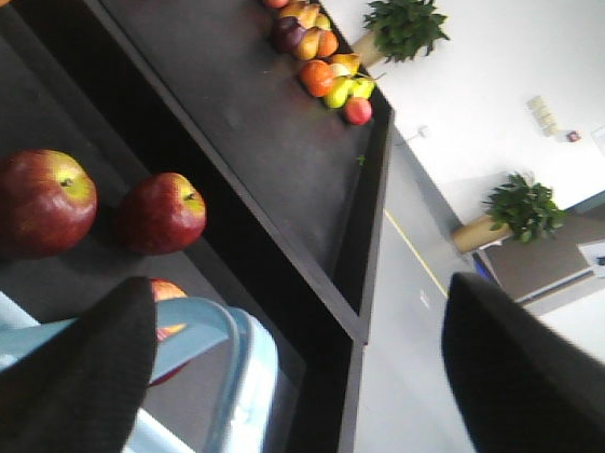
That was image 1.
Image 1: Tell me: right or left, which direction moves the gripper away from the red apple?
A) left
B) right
B
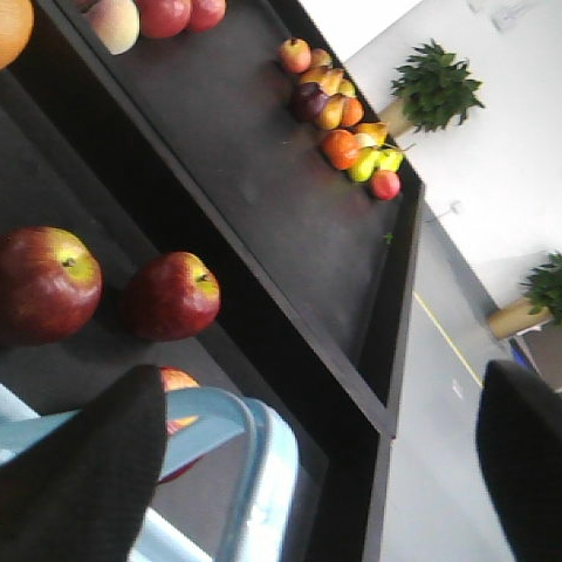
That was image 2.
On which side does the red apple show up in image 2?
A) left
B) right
A
